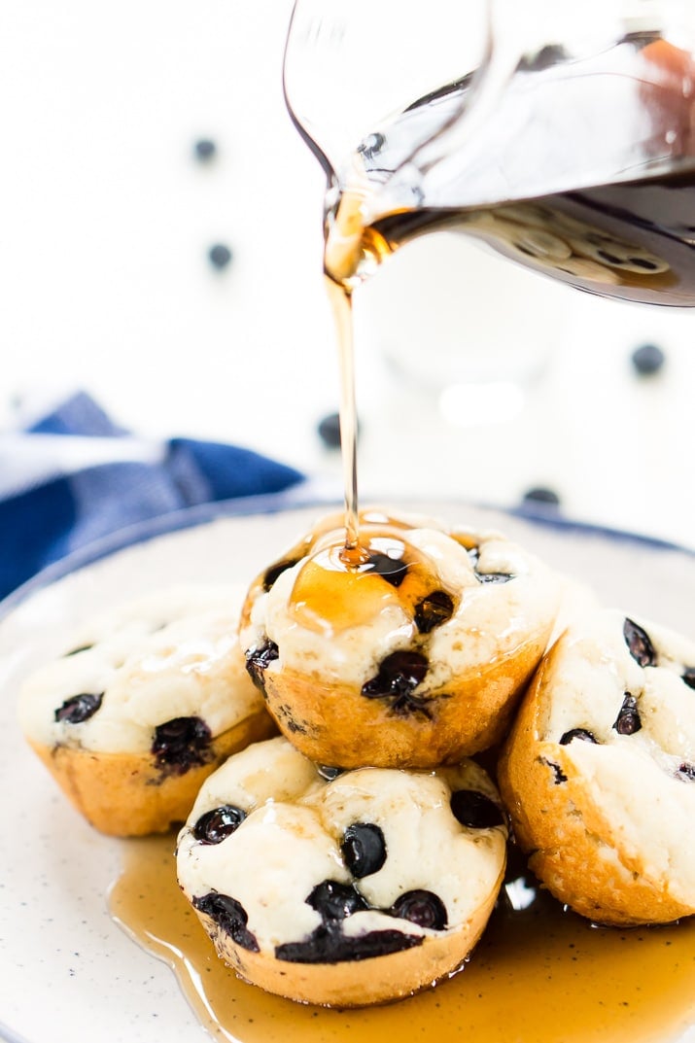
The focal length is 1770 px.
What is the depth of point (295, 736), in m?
0.382
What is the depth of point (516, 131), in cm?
34.2
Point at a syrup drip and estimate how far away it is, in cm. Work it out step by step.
Location: (346, 414)
Edges: (336, 283), (353, 565)
Size in pixels = sqrt((353 - 336)^2 + (565 - 283)^2) = 283 px
Real size: about 6.0 cm
Depth = focal length * real size / size in pixels = 1770 * 6.0 / 283 = 37.5 cm
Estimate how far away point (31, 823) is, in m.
0.420
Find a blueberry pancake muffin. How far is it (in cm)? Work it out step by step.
Location: (342, 874)
Edges: (180, 865), (499, 881)
Size in pixels = sqrt((499 - 180)^2 + (881 - 865)^2) = 319 px
Real size: about 6.5 cm
Depth = focal length * real size / size in pixels = 1770 * 6.5 / 319 = 36.1 cm
